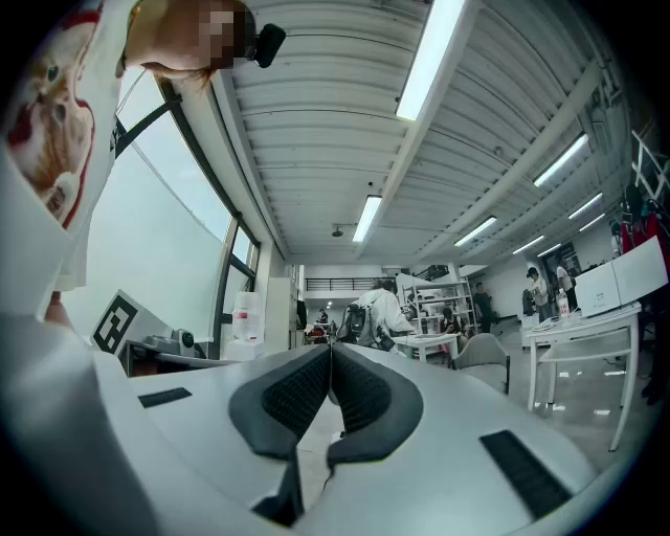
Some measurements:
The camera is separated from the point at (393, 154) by 5.5 ft.
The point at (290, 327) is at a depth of 8.4 ft.
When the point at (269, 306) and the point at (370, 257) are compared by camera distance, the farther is the point at (370, 257).
